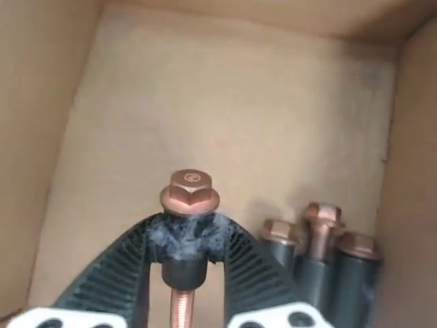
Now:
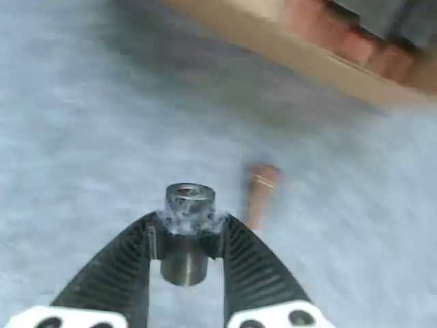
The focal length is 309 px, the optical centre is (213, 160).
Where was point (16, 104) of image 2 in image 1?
out of view
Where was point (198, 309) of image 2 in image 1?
out of view
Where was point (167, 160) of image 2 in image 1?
out of view
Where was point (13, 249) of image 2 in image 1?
out of view
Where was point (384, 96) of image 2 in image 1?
out of view
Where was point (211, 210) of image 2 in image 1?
moved
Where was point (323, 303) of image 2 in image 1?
out of view
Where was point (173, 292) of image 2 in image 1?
out of view
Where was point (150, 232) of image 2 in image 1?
on the gripper
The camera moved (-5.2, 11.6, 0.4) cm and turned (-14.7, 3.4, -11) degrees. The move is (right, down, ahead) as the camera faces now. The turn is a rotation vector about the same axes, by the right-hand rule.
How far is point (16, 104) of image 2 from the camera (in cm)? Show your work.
Same point in image 1: out of view, so can't triangulate
Estimated depth ≈ 19.0 cm
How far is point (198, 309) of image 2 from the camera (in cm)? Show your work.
Same point in image 1: out of view, so can't triangulate
Estimated depth ≈ 20.2 cm
